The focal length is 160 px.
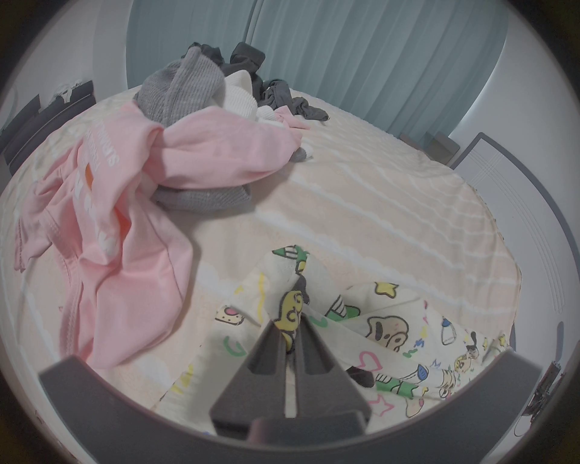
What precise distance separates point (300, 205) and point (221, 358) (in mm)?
154

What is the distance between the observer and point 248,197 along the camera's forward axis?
0.127 m

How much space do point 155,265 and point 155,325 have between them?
0.039 metres

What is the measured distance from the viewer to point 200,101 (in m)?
0.093

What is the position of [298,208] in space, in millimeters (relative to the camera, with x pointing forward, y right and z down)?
(167, 11, -25)

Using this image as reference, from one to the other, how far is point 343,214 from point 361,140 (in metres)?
0.399

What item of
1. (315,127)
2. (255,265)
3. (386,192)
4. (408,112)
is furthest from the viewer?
(408,112)

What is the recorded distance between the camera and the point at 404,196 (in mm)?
276

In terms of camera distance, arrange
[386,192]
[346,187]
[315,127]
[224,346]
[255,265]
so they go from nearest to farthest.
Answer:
[224,346], [255,265], [346,187], [386,192], [315,127]

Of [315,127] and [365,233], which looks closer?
[365,233]

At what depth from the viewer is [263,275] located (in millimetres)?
104

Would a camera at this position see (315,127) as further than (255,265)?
Yes

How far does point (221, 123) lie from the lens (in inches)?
3.90

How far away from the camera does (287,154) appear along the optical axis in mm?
159

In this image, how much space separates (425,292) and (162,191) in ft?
0.954

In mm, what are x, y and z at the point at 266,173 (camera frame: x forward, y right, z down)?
(134, -20, -53)

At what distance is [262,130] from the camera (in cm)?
13.5

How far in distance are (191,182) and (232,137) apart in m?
0.047

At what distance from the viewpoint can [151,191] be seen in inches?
3.19

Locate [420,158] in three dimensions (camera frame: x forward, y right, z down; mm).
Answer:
(599, 662, -372)

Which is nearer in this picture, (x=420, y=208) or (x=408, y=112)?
(x=420, y=208)

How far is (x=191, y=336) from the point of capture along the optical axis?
0.080 metres

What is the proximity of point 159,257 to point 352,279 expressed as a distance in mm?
156
